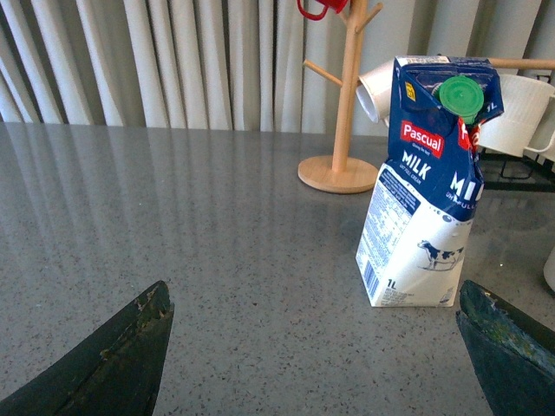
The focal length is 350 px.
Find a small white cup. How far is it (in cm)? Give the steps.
Pixel: (507, 133)
Endpoints: (511, 155), (530, 78)
Apparent span = sqrt((530 - 511)**2 + (155 - 78)**2) = 79 px
Physical span ~ 9.9 cm
Depth = focal length * physical span / apparent span = 350 * 9.9 / 79 = 43.9 cm
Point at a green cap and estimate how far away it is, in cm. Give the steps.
Pixel: (461, 94)
Endpoints: (444, 82), (479, 109)
Apparent span = sqrt((479 - 444)**2 + (109 - 82)**2) = 44 px
Physical span ~ 2.8 cm
Depth = focal length * physical span / apparent span = 350 * 2.8 / 44 = 22.3 cm
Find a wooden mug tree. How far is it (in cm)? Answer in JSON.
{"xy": [338, 173], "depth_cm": 53.2}
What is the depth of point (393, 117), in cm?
27.6
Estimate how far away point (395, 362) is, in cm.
24.9
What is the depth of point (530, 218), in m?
0.45
